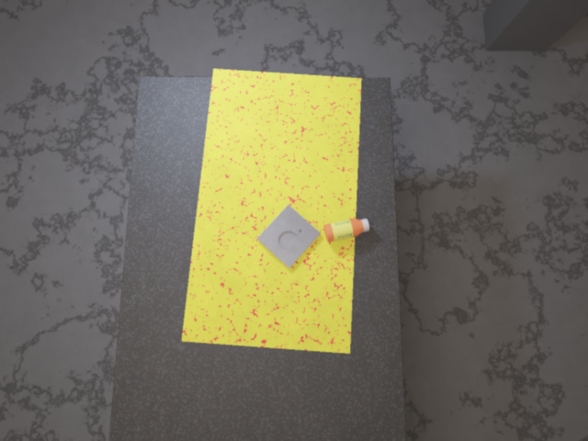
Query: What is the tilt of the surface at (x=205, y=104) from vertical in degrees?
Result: 89
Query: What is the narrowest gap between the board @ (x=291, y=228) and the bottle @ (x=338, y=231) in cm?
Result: 1.0
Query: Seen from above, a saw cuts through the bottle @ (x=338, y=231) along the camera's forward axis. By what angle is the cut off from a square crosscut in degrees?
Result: 12
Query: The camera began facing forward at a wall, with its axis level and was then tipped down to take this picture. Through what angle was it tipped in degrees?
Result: 81
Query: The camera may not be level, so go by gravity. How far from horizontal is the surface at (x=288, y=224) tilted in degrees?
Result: 0
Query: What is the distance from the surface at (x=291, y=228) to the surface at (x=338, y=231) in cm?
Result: 11.4
